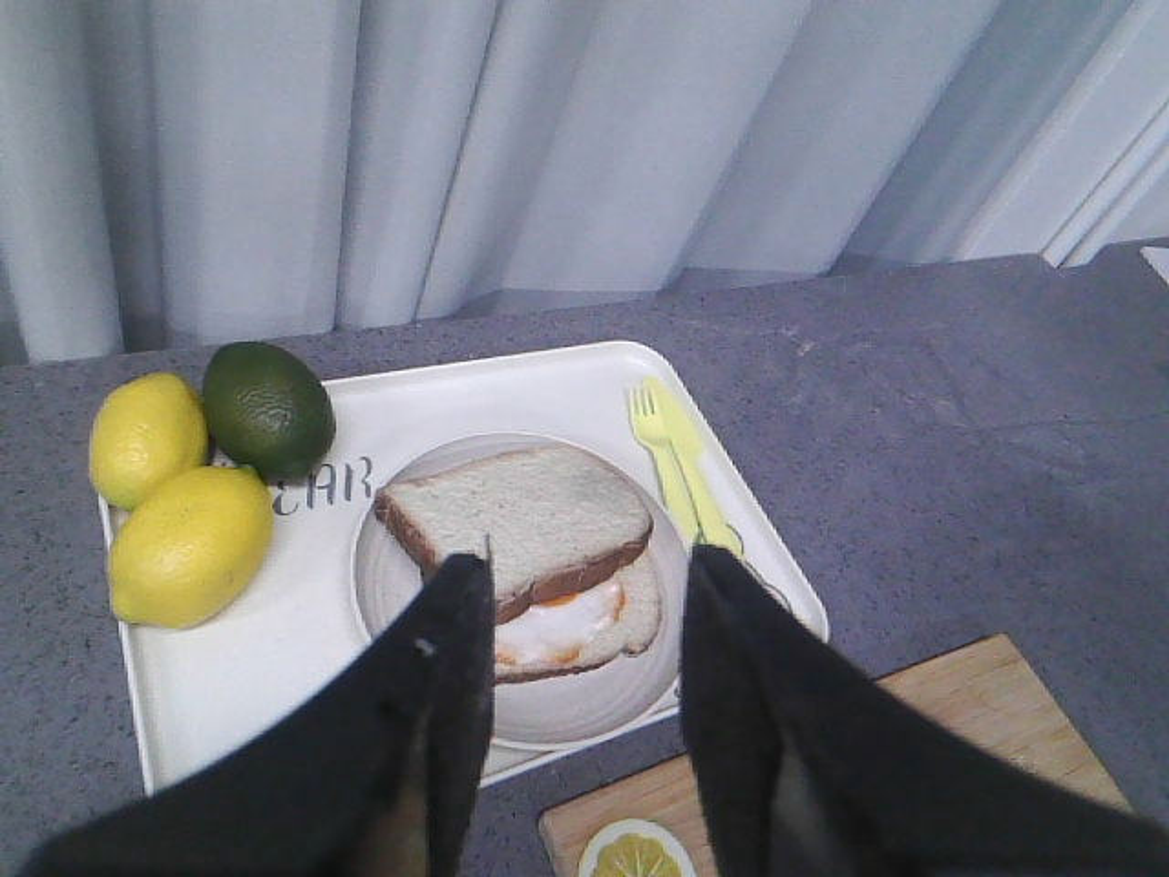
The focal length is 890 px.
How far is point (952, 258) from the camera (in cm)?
89.5
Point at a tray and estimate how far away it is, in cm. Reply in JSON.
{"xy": [212, 684], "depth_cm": 44.1}
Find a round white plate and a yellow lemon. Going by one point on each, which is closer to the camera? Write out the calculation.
Round white plate: pixel (561, 711), depth ≈ 47.2 cm
Yellow lemon: pixel (189, 549), depth ≈ 42.7 cm
Compare the depths: 42.7 < 47.2
Closer to the camera: yellow lemon
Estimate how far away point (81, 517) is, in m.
0.48
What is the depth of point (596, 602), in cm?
50.0
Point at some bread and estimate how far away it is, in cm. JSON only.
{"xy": [558, 519], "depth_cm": 50.4}
